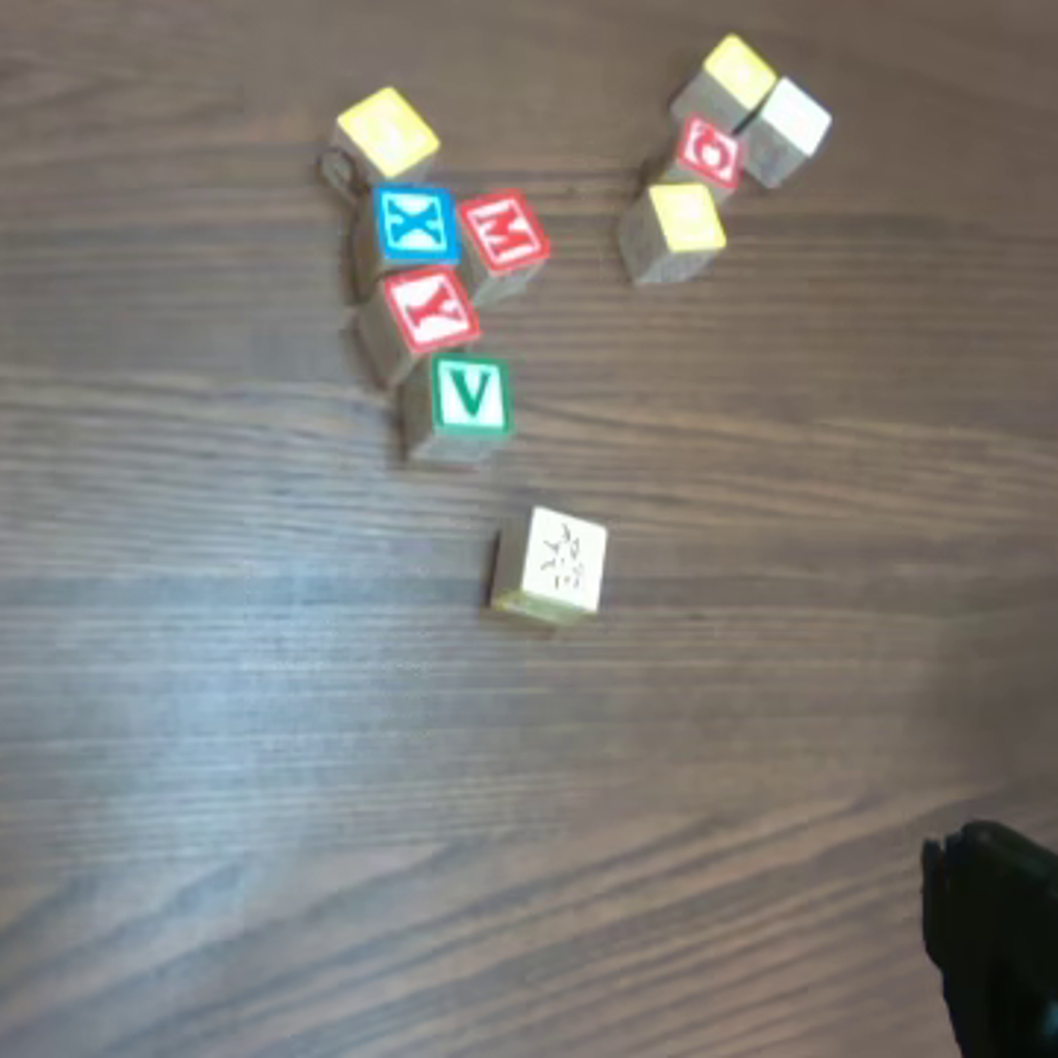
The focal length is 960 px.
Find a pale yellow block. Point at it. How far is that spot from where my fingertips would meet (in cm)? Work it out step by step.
Where the fingertips would meet: pixel (426, 869), depth ≈ 9.5 cm
Pale yellow block: pixel (383, 121), depth ≈ 35.1 cm
Forward = object depth - fingertip depth = 35.1 - 9.5 = 25.6 cm
Right of the fingertips ≈ -1.8 cm
Down from the fingertips ≈ -18.5 cm
Total distance = √(forward² + right² + down²) = √(25.6² + (-1.8)² + (-18.5)²) = 31.6 cm
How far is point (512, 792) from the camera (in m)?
0.334
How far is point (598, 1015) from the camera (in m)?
0.323
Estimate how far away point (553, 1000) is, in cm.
31.9
